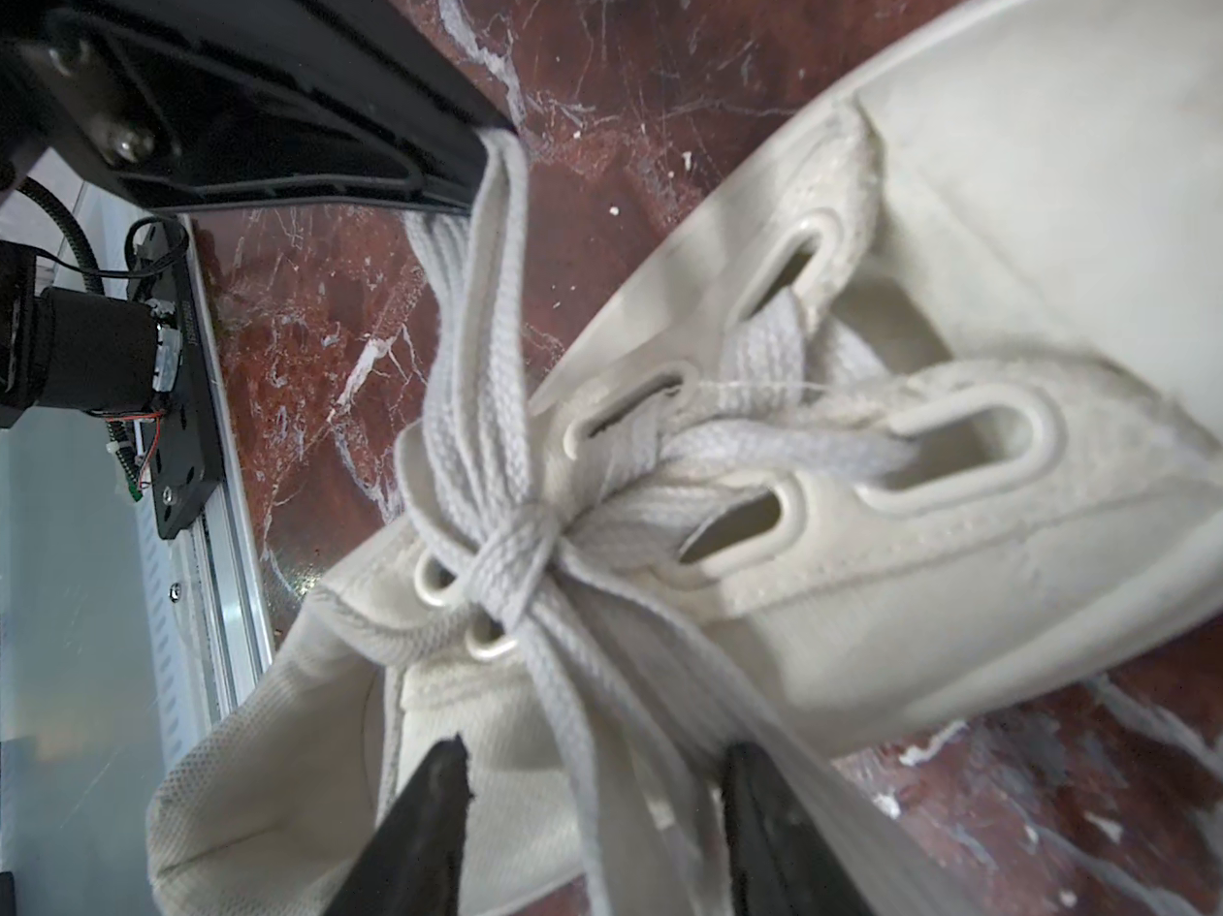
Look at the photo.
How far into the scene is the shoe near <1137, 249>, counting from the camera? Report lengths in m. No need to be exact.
About 0.07 metres.
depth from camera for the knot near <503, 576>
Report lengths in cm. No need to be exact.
9 centimetres from the camera.
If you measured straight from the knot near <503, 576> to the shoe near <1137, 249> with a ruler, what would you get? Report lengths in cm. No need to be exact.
Around 8 centimetres.
